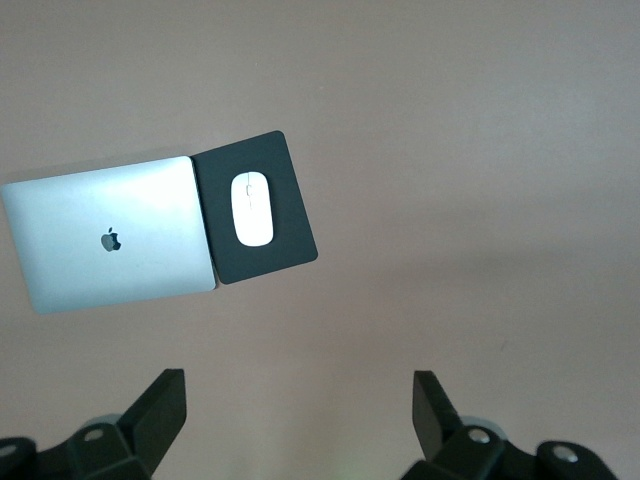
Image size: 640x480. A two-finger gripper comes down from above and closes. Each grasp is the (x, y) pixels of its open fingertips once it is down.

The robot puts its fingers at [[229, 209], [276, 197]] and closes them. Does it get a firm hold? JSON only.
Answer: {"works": true}

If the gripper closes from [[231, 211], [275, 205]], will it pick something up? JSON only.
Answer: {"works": true}

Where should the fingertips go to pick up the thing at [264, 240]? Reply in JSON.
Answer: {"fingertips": [[228, 210], [278, 206]]}

